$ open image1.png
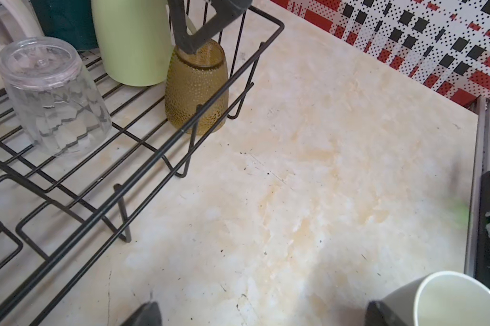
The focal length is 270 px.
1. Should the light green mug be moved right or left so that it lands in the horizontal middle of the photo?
Right
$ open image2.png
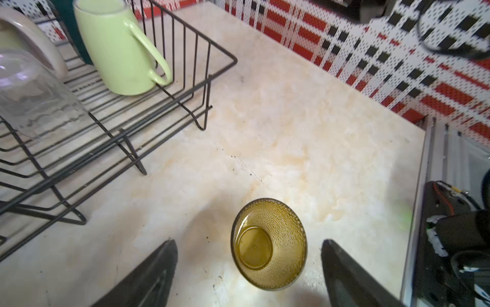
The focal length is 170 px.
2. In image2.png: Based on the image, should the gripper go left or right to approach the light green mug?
Left
